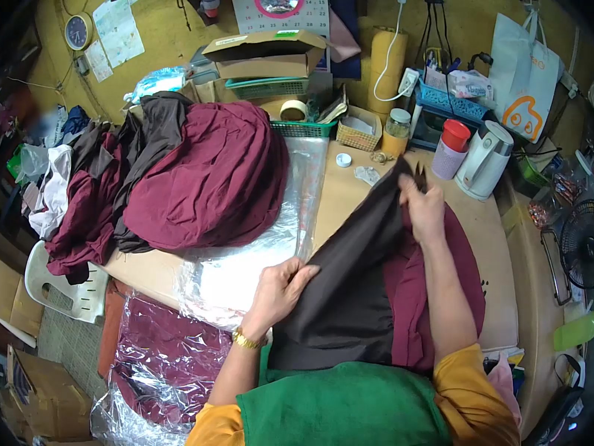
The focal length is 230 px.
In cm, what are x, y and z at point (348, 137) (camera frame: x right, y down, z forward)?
(15.1, -25.2, 62.6)

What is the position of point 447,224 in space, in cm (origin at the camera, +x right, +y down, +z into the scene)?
(34.1, 0.2, 43.5)

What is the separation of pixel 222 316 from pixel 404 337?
0.346 meters

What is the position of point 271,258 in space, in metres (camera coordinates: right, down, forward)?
(-0.054, 0.074, 0.481)

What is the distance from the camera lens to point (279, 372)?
36.9cm

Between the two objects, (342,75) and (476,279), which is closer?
(476,279)

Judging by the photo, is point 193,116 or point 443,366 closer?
point 443,366

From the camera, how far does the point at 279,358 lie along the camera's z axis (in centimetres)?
36.9

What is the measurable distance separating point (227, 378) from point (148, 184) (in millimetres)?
430

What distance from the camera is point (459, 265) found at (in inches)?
15.48

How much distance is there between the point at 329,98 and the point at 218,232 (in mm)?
572

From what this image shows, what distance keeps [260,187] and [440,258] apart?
39.4 centimetres

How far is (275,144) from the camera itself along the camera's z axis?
0.598m

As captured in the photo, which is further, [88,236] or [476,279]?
[88,236]

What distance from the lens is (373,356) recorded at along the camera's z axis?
330mm

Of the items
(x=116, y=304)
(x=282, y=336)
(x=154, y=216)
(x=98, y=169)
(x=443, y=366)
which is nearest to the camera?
(x=443, y=366)

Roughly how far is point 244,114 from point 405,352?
0.617 metres

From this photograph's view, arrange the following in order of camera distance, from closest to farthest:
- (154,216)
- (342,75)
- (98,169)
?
(154,216)
(98,169)
(342,75)

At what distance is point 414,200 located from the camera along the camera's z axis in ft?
0.955

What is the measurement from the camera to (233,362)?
0.301 metres

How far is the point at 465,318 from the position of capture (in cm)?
26.2

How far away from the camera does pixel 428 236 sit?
286mm

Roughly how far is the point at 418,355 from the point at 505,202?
719 millimetres
